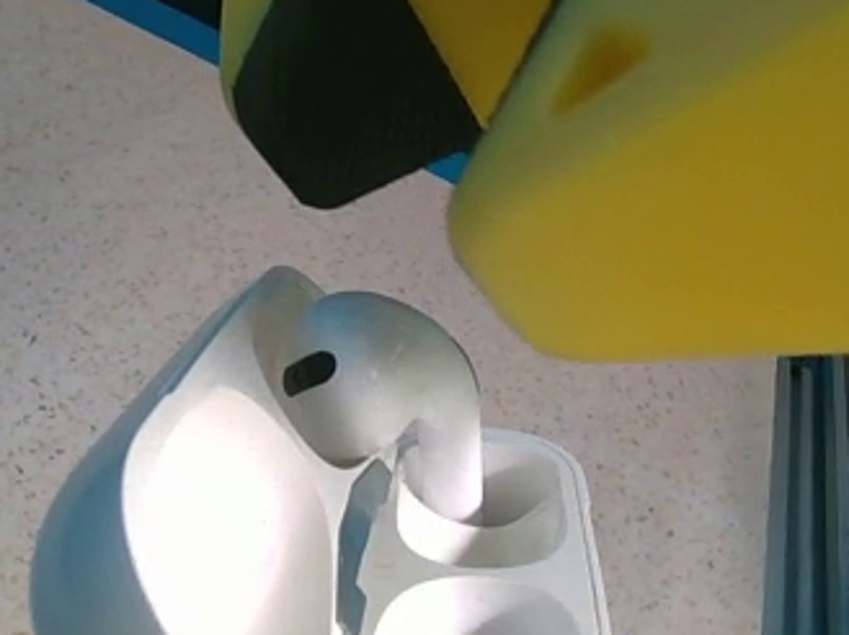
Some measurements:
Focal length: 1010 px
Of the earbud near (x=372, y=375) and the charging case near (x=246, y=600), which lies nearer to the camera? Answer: It looks like the charging case is nearer.
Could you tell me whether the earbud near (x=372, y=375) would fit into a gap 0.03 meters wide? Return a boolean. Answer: true
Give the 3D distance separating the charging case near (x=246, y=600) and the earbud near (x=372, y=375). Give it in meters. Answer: The distance is about 0.027 meters.
